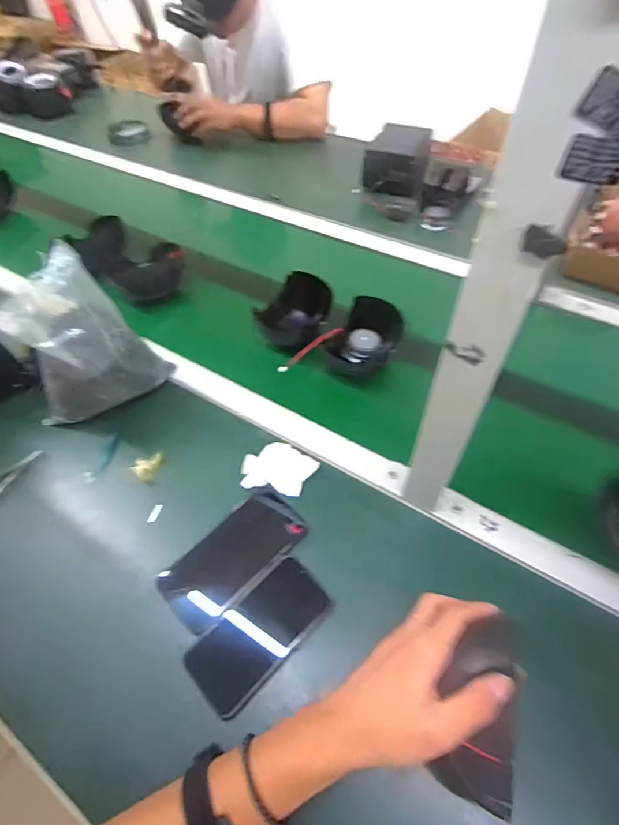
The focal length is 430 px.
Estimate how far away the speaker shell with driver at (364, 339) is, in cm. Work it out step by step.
Edge pixels: (388, 301), (343, 377)
True size across the line of sight: about 13.1 cm
Size in the image = sqrt((388 - 343)^2 + (377 - 301)^2) = 88 px
Depth = focal length * true size / size in the image = 430 * 13.1 / 88 = 64.0 cm
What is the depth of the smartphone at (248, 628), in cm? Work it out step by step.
Edge pixels: (201, 693), (315, 579)
True size across the line of sight: about 16.1 cm
Size in the image = sqrt((315 - 201)^2 + (693 - 579)^2) = 161 px
Depth = focal length * true size / size in the image = 430 * 16.1 / 161 = 43.0 cm
